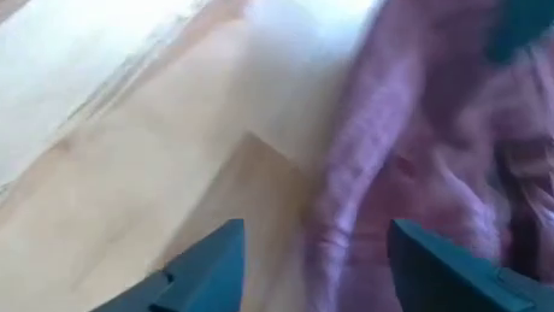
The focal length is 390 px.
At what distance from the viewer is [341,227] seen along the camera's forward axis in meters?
0.14

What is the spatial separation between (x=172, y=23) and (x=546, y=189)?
179mm

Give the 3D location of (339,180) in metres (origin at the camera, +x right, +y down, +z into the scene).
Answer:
(0.023, 0.009, 0.146)

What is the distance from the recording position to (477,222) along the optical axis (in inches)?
6.37

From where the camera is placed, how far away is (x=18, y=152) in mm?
126

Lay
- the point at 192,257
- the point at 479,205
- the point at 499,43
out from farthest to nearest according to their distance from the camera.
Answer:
the point at 479,205 > the point at 499,43 > the point at 192,257

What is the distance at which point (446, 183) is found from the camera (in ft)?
0.54

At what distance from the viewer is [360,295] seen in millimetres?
139

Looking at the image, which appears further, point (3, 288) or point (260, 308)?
point (260, 308)

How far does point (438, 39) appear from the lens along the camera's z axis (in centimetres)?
16.5

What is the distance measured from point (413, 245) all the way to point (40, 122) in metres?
0.12

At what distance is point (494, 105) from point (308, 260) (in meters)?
0.11

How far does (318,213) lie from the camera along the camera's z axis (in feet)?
0.46

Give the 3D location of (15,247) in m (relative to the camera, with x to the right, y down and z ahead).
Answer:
(-0.079, 0.028, 0.119)

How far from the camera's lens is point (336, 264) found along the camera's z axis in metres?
0.14

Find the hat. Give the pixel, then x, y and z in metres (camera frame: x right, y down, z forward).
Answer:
[472, 154], at (0.088, 0.000, 0.173)

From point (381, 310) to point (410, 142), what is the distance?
70mm

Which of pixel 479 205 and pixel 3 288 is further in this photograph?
pixel 479 205
